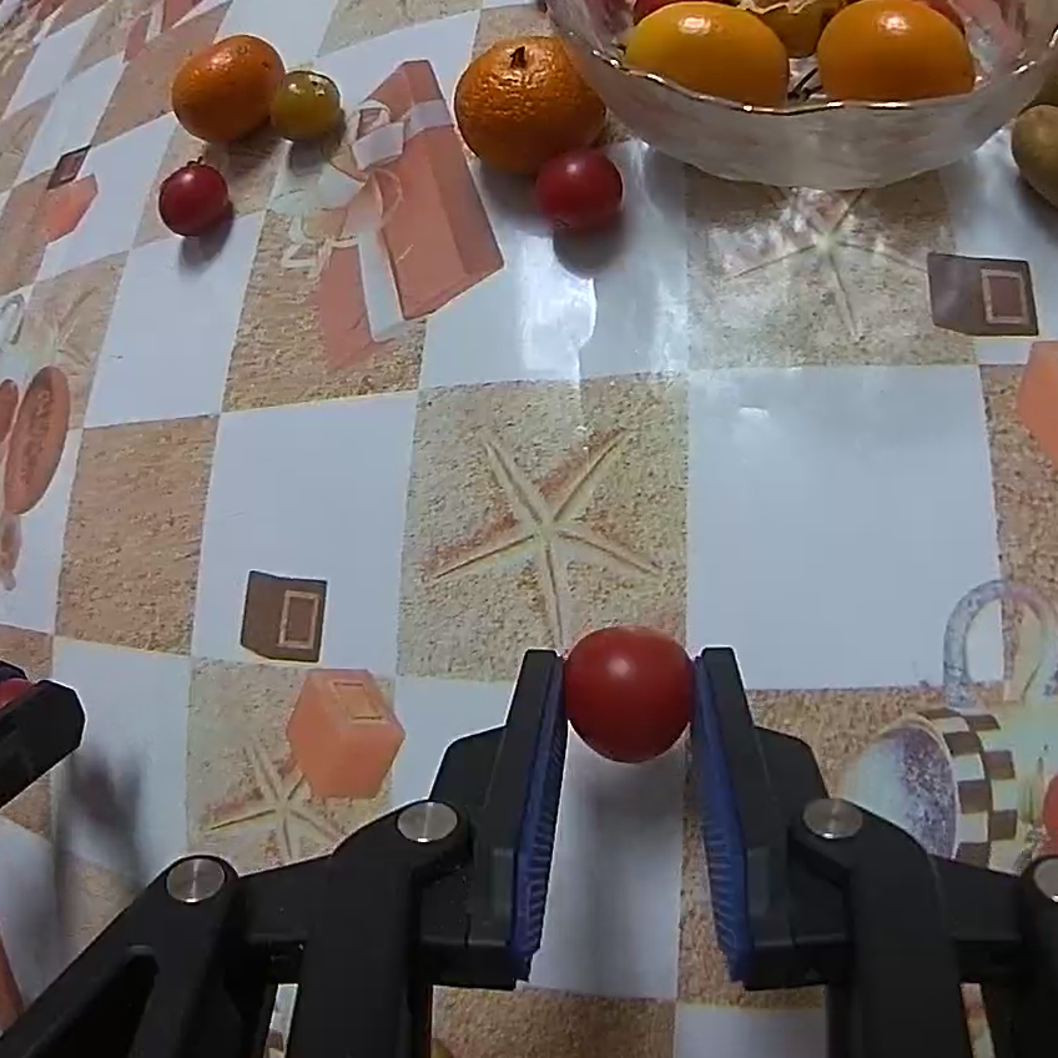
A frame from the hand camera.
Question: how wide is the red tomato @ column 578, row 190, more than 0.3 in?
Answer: yes

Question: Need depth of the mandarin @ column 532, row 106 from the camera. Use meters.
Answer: 0.160

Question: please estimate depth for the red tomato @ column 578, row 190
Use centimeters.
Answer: 16.3

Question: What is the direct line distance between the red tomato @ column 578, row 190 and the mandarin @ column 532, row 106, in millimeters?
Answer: 23

